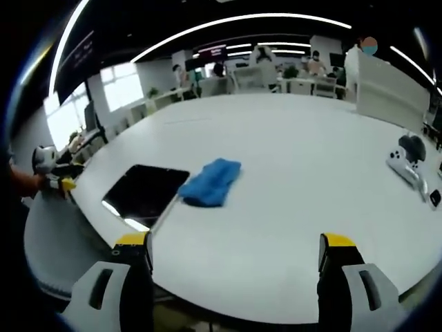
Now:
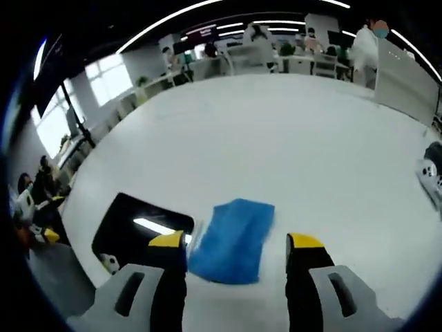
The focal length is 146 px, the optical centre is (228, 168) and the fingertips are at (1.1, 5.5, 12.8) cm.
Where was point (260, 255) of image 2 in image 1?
[227, 191]
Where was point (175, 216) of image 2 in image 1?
[176, 172]
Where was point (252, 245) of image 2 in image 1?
[222, 183]
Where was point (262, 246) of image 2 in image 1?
[229, 185]
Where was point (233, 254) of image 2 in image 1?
[209, 183]
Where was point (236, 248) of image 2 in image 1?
[211, 181]
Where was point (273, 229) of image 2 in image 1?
[239, 179]
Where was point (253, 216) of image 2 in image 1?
[226, 166]
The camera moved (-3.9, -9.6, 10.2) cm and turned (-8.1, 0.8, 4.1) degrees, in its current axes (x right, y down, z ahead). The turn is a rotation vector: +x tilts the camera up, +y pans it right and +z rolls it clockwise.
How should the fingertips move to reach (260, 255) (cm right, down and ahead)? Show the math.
In image 1: (227, 191)
Lens distortion: too large to triangulate
Depth ≈ 14.0 cm
Right of the camera ≈ 3.5 cm
Down from the camera ≈ 9.8 cm
From the fingertips = (right, down, depth) − fingertips = (3.5, 9.8, 14.0) − (1.1, 5.5, 12.8) = (2.4, 4.3, 1.2) cm
Would closing now pinch that exact spot? no
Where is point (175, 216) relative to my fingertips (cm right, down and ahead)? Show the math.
In image 1: (176, 172)
Lens distortion: small
Without the rotation = (176, 172) rotated by (8.1, -0.8, -4.1) degrees = (173, 155)
Shift in y = 155 − 216 = -61 px
Pixels from centre = 155 − 168 = -13 px
Depth = (focal length × move down − pixels from centre × move ahead) / shift = (146 × (-9.6) − (-13) × 10.2) / (-61) = (-1401.6 − (-132.6)) / (-61) = -1269 / (-61) = 20.8 cm
Right of the camera ≈ -8.4 cm
Down from the camera ≈ 7.5 cm
From the fingertips = (right, down, depth) − fingertips = (-8.4, 7.5, 20.8) − (1.1, 5.5, 12.8) = (-9.5, 2.0, 8.0) cm
Would closing now pinch that exact spot? no
